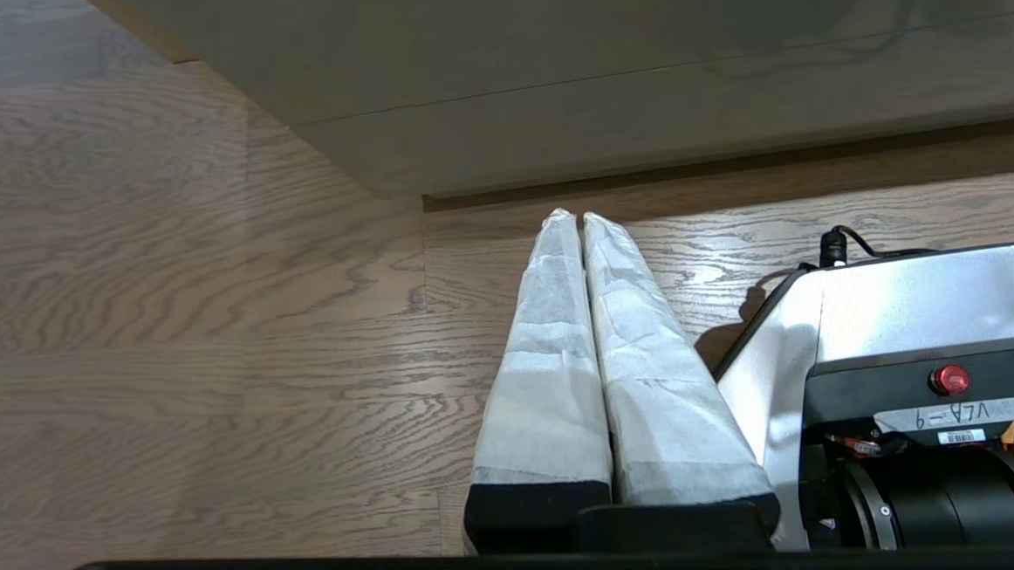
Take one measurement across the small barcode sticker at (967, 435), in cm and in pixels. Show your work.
True size: about 4.3 cm
Endpoints: (938, 439), (984, 434)
Size in pixels = sqrt((984 - 938)^2 + (439 - 434)^2) = 46 px
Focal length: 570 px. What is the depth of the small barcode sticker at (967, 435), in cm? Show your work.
Distance = focal length * true size / size in pixels = 570 * 4.3 / 46 = 53.3 cm
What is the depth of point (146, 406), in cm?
92.4
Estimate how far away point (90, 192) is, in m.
1.014
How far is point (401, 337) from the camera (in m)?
0.897
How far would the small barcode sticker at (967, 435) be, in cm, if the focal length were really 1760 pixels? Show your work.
Distance = focal length * true size / size in pixels = 1760 * 4.3 / 46 = 164.5 cm
